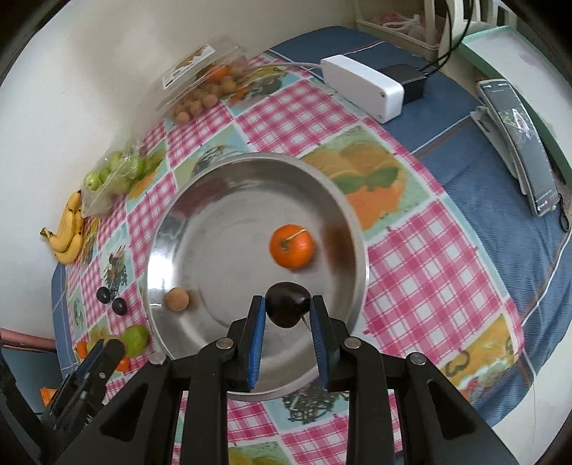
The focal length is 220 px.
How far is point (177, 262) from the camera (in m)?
0.24
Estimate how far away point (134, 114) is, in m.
0.33
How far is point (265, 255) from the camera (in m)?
0.21
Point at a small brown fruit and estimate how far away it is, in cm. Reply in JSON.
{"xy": [176, 299], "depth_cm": 21.2}
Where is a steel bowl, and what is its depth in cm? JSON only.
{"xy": [179, 215], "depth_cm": 23.7}
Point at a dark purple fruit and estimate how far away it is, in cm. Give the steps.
Location: (287, 308)
Opposite edges: (270, 319), (301, 285)
Size in the image = √((301 - 270)² + (319 - 285)²) = 46 px
Real size ≈ 2.7 cm
Distance from the camera = focal length × real size / size in the image = 220 × 2.7 / 46 = 12.9 cm
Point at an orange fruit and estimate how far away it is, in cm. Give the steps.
Location: (292, 246)
Opposite edges: (270, 241), (315, 253)
Size in the image = √((315 - 270)² + (253 - 241)²) = 47 px
Real size ≈ 3.9 cm
Distance from the camera = focal length × real size / size in the image = 220 × 3.9 / 47 = 18.3 cm
